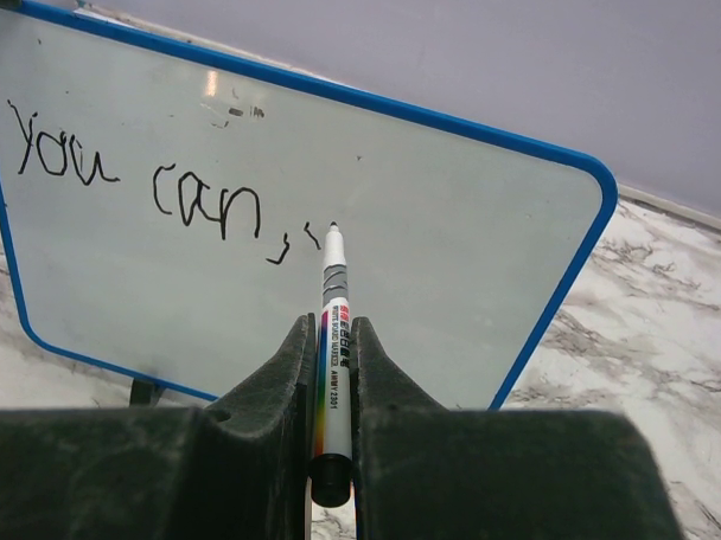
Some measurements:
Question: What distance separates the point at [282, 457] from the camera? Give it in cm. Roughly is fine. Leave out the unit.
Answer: 7

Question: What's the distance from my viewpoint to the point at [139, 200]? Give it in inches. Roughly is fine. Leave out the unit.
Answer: 9

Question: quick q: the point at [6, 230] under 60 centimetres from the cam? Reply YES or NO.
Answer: YES

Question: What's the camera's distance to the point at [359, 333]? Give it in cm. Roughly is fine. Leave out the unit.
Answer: 13

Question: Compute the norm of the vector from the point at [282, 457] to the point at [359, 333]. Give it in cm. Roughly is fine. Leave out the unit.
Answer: 7

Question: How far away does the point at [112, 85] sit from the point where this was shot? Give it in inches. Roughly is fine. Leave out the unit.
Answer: 8

